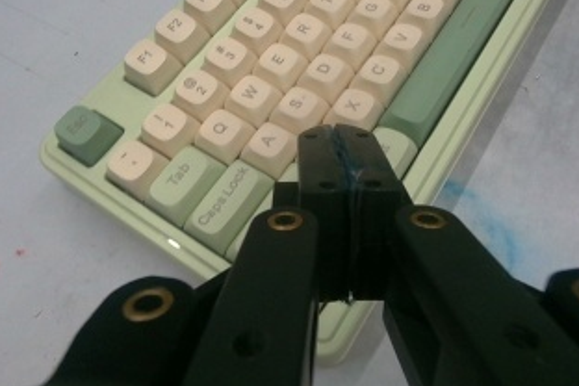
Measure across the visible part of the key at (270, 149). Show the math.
Actual size ≈ 1.7 cm
Opposite edges: (258, 170), (283, 130)
Apparent size = sqrt((283 - 258)^2 + (170 - 130)^2) = 47 px
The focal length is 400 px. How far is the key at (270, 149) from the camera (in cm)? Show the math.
Depth = focal length * actual size / apparent size = 400 * 1.7 / 47 = 14.5 cm
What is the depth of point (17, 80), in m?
0.221
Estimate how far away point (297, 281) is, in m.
0.063
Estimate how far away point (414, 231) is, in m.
0.075
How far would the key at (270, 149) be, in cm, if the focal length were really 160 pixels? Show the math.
Depth = focal length * actual size / apparent size = 160 * 1.7 / 47 = 5.8 cm
